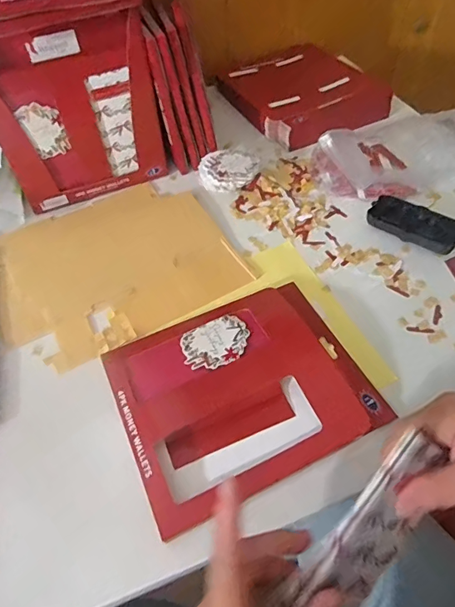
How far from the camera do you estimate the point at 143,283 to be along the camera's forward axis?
0.538 metres

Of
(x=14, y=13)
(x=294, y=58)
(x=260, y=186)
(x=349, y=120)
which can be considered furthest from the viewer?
(x=294, y=58)

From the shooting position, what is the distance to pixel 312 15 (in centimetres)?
86.2

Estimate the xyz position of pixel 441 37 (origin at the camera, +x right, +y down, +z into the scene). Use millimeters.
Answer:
(501, -621, 1025)

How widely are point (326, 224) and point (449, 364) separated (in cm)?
23.5

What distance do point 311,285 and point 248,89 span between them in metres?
0.413

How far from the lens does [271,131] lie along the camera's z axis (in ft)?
2.300

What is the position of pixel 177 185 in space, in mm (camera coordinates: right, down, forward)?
(-75, -176, 654)

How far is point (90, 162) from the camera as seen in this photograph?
60.3 cm

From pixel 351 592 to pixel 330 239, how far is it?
0.392 metres

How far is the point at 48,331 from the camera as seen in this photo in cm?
50.4

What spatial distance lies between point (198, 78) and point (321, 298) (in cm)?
33.6

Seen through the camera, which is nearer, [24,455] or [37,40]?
[24,455]

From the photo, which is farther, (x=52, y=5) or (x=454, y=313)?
(x=454, y=313)

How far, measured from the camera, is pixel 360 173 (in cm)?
57.2

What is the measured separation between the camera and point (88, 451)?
0.461m

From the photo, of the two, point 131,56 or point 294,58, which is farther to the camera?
point 294,58

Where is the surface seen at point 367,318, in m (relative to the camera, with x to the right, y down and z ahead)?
(0.158, 0.017, 0.495)

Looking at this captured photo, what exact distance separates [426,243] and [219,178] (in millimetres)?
279

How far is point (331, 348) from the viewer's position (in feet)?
1.534

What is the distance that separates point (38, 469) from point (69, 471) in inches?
1.16

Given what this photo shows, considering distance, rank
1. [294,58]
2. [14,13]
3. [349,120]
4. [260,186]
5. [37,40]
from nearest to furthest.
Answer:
[14,13], [37,40], [260,186], [349,120], [294,58]

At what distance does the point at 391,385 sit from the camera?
0.440 meters
